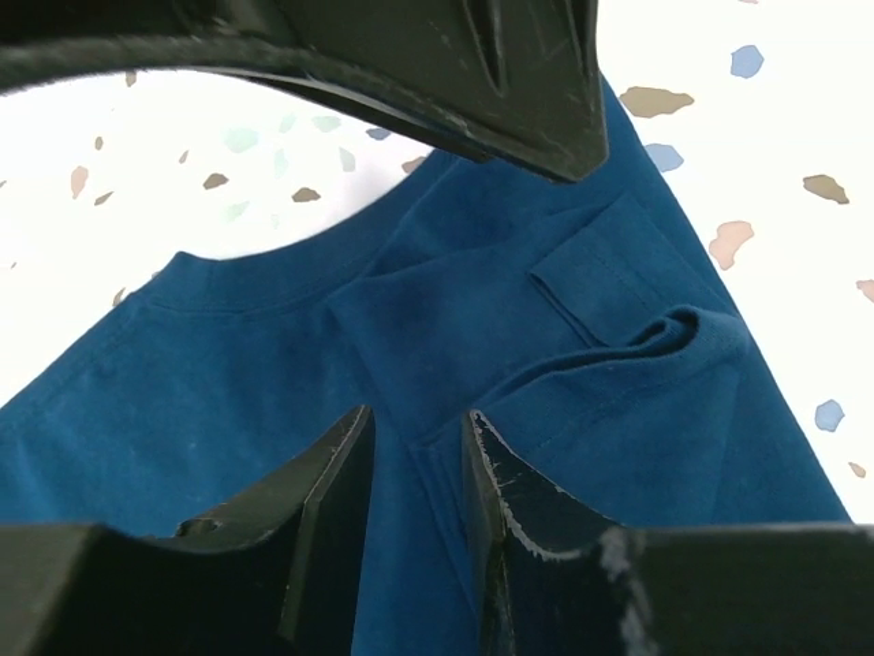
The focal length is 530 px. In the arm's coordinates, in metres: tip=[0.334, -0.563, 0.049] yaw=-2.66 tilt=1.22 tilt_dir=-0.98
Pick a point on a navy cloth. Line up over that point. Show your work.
Navy cloth: at (568, 310)
Spot straight below the gripper: (439, 434)
Offset right in the picture ~ 0.043 m
Offset up in the picture ~ 0.037 m
Picture right, in the arm's axes = (cos(yaw), sin(yaw)) = (cos(-2.66), sin(-2.66)) = (-0.886, -0.463)
Picture up, in the arm's axes = (-sin(yaw), cos(yaw)) = (0.463, -0.886)
Move = offset right * picture right + offset up * picture up = 0.043 * (-0.886, -0.463) + 0.037 * (0.463, -0.886) = (-0.021, -0.053) m
Goal = tip + move = (0.334, -0.563) + (-0.021, -0.053) = (0.313, -0.616) m
Distance to move = sqrt((-0.021)**2 + (-0.053)**2) = 0.057 m
Lined up before moving (within 0.02 m)? 0.057 >= 0.02, so no
